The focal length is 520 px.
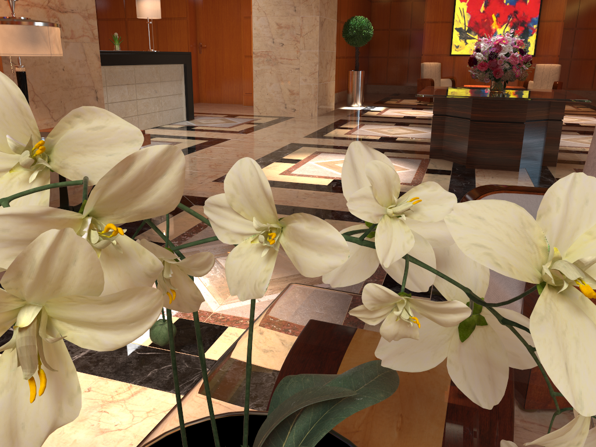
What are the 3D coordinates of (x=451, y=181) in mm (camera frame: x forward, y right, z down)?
(4804, 1429, -201)

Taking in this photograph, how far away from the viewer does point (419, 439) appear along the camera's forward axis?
88 centimetres

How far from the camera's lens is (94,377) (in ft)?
6.07

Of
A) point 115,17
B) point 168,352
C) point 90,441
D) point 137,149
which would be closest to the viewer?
point 137,149

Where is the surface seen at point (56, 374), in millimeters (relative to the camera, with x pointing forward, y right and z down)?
(273, -128, 91)

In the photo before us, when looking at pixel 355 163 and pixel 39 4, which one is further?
pixel 39 4

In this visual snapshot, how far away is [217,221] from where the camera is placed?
333 millimetres

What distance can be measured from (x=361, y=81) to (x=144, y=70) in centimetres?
539

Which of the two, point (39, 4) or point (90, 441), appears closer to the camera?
point (90, 441)

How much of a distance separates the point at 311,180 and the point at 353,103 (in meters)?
7.23

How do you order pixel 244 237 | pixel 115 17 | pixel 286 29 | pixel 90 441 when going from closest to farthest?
pixel 244 237 < pixel 90 441 < pixel 286 29 < pixel 115 17

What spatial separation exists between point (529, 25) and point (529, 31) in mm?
136

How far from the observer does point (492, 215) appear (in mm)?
309

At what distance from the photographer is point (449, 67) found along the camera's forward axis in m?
13.2

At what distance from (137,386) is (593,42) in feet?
51.5

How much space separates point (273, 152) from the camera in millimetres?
6113

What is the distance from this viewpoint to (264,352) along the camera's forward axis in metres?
1.13

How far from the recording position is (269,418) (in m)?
0.60

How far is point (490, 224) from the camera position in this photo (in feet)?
1.01

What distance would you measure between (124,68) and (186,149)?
74.1 inches

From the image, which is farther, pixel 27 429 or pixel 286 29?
pixel 286 29

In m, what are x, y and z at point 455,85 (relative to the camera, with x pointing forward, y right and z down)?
(13.27, 4.05, -3.01)

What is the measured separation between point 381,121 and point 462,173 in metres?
4.16
